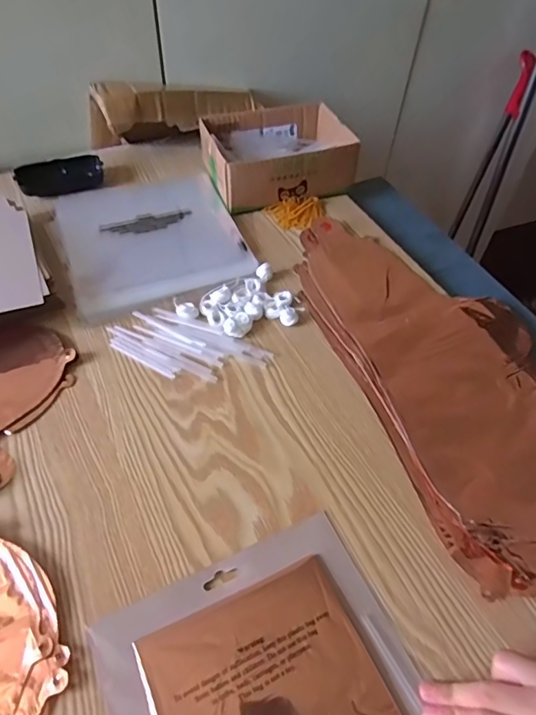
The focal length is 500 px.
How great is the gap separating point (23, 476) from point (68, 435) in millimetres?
49

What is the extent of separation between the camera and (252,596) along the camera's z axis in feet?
1.187

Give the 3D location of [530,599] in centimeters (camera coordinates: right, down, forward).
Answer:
(19.8, 18.2, 37.6)

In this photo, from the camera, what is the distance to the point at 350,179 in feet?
2.163

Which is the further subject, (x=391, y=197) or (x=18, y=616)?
(x=391, y=197)

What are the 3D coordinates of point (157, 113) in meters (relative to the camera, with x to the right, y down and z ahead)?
(-0.157, -0.347, 0.708)

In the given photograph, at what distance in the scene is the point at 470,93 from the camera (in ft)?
3.561

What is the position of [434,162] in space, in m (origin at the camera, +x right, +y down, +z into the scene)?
(0.405, -0.474, 1.214)

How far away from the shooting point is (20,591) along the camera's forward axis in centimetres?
35.6

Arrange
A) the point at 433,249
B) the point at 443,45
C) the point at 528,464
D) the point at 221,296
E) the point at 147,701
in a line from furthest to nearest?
the point at 443,45 > the point at 433,249 > the point at 221,296 > the point at 528,464 > the point at 147,701

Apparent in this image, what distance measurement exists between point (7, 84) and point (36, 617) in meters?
0.645

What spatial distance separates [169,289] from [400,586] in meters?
0.380

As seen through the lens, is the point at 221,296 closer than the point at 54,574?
No

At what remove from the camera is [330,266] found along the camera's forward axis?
23.43 inches

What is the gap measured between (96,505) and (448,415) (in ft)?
1.065

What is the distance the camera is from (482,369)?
0.508 m

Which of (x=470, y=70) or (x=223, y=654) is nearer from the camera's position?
(x=223, y=654)

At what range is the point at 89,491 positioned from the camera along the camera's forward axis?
1.362 feet

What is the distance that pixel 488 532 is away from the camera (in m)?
0.403

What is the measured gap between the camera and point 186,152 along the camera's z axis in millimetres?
751

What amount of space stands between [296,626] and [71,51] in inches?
28.90

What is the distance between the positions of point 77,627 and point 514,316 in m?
0.526

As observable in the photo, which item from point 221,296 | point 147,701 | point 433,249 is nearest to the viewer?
point 147,701
